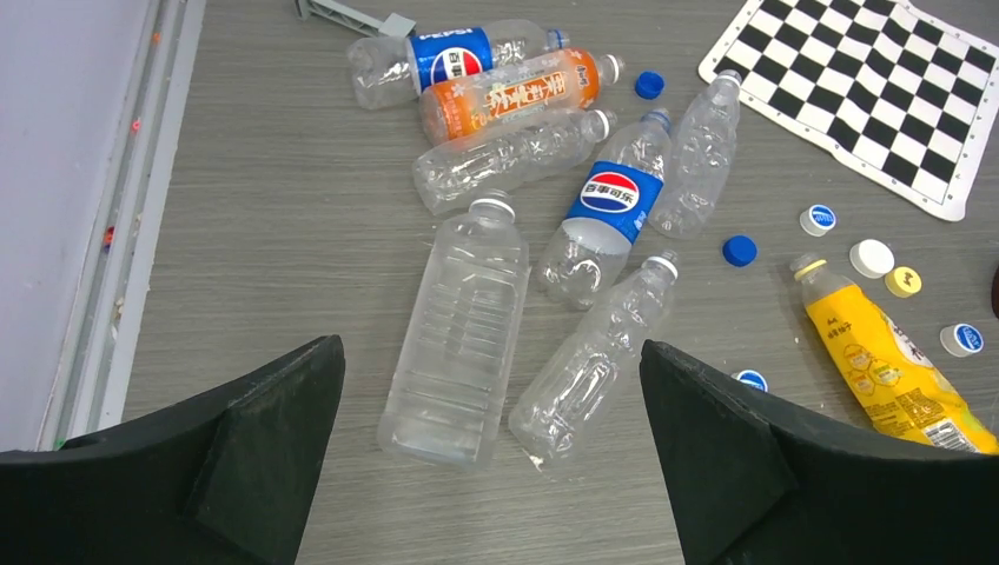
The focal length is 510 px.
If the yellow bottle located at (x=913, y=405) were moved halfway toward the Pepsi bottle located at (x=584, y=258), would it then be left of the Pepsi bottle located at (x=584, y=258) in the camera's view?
No

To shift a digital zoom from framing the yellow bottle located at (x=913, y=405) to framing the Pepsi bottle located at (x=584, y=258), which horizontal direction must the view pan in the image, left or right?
Left

